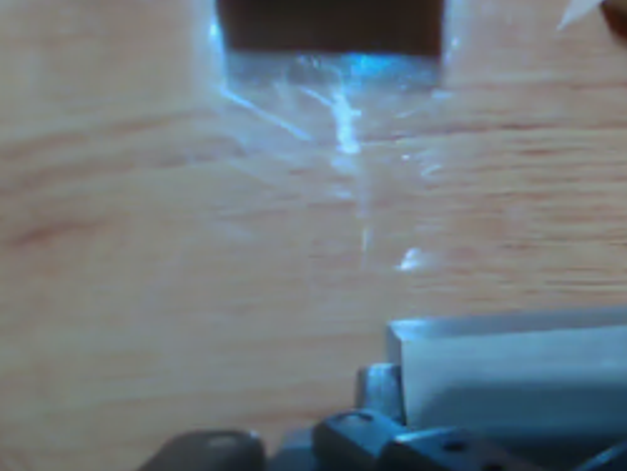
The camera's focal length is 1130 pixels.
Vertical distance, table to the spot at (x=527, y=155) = 0.0 in
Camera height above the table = 12.7 in
